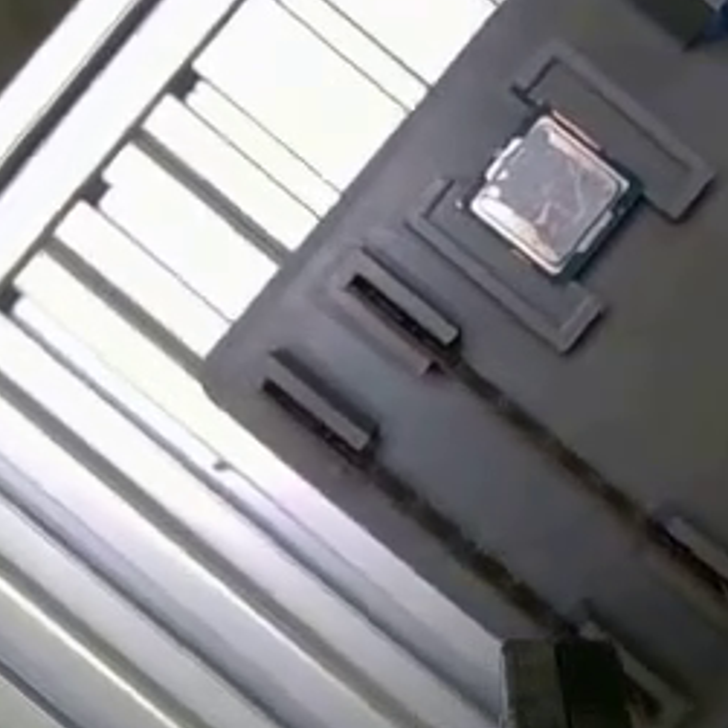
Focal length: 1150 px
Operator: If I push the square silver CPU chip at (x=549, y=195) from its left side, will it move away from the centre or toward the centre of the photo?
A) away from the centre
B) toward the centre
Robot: A
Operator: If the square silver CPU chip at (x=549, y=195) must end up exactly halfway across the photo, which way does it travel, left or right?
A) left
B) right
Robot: A
